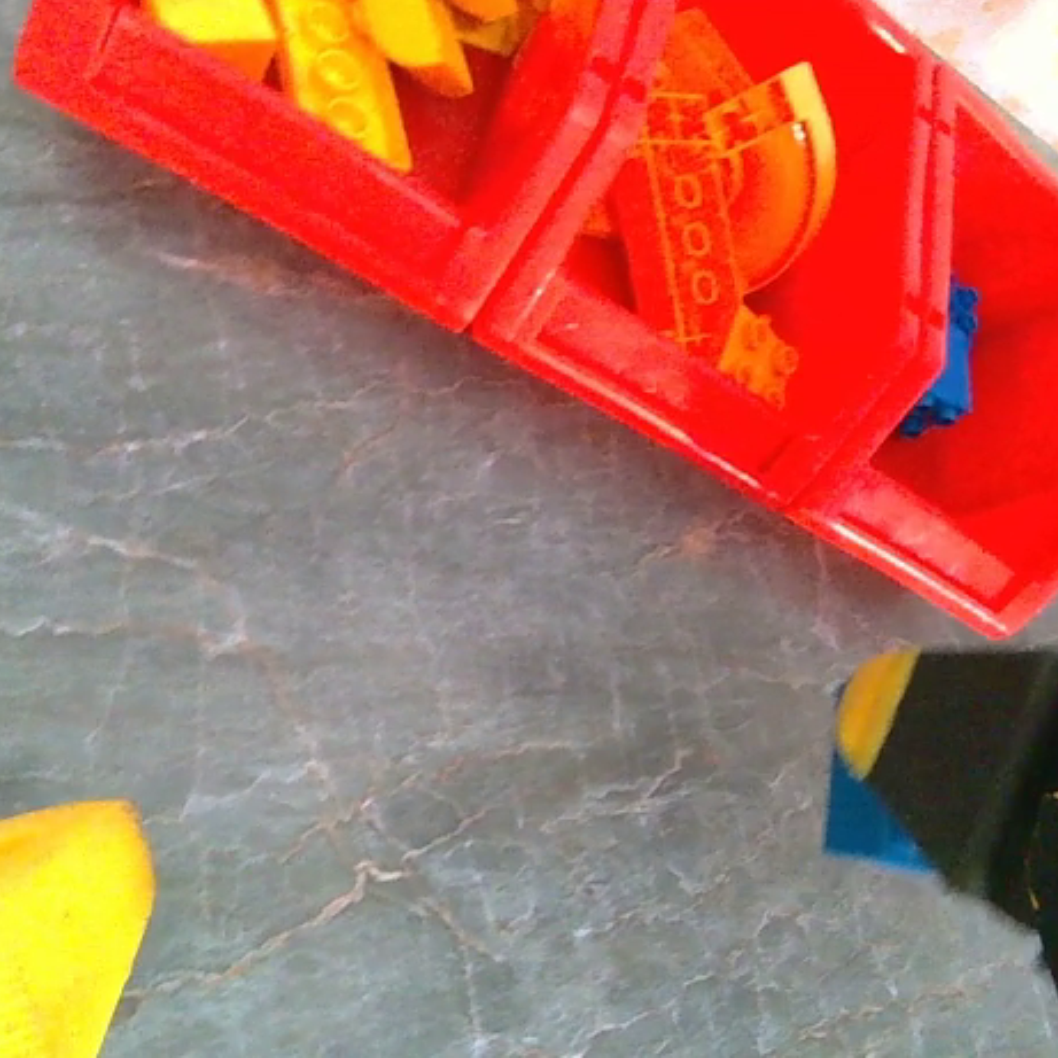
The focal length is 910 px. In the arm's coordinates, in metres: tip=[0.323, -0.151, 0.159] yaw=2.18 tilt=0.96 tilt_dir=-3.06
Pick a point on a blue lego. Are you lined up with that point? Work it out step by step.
Blue lego: at (942, 405)
Going straight down, the gripper lands at: (219, 834)
Error right in the image ≈ 0.246 m
Error up in the image ≈ 0.157 m
Image right, in the arm's axes = (cos(yaw), sin(yaw)) = (cos(2.18), sin(2.18)) = (-0.572, 0.820)
Image up, in the arm's axes = (-sin(yaw), cos(yaw)) = (-0.820, -0.572)
Move = error right * image right + error up * image up = 0.246 * (-0.572, 0.820) + 0.157 * (-0.820, -0.572) = (-0.269, 0.112) m
Goal = tip + move = (0.323, -0.151) + (-0.269, 0.112) = (0.054, -0.039) m
Distance to move = sqrt((-0.269)^2 + 0.112^2) = 0.291 m
Lined up (within 0.02 m)? 0.291 >= 0.02, so no
